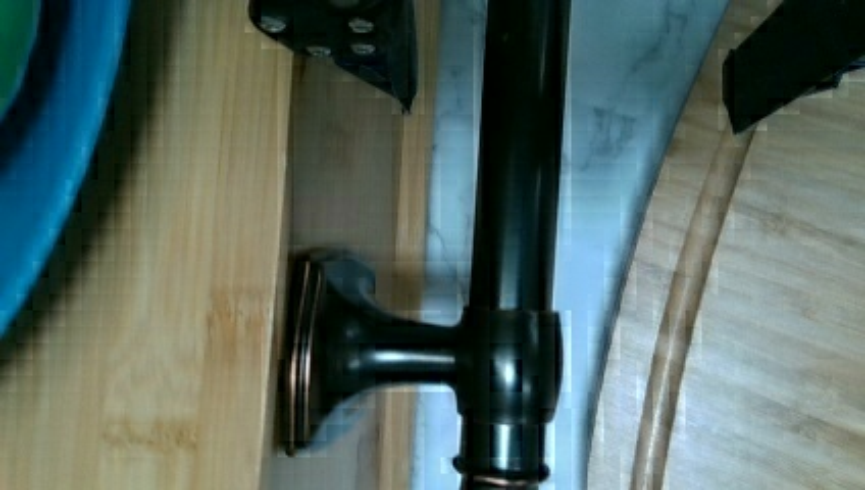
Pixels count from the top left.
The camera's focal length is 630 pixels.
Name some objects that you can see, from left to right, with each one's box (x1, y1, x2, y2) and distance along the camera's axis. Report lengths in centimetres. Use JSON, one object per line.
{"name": "blue bowl", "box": [0, 0, 131, 337], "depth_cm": 12.0}
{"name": "bamboo board", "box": [0, 0, 292, 490], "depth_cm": 13.0}
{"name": "black metal bar", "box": [351, 318, 457, 386], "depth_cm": 15.7}
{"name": "black metal bar", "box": [469, 0, 569, 310], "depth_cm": 15.4}
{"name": "bamboo board", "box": [590, 0, 865, 490], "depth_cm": 20.6}

